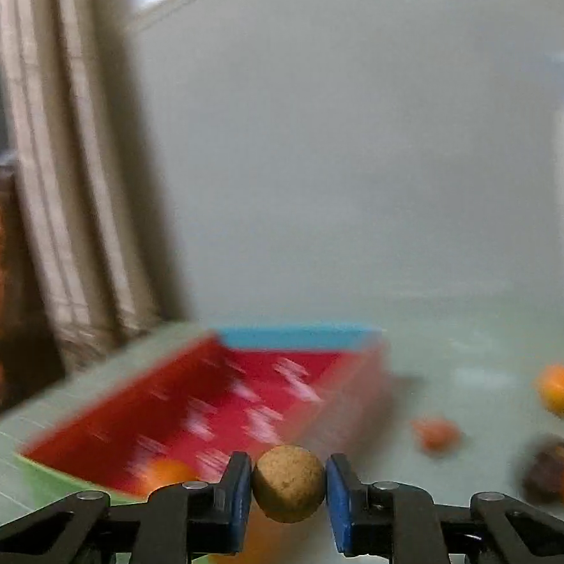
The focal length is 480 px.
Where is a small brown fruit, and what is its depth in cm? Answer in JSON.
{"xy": [289, 484], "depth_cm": 11.5}
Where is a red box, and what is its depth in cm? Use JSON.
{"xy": [227, 414], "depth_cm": 40.6}
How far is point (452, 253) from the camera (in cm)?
54.9
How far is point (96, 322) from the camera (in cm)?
73.8
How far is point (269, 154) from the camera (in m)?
0.629
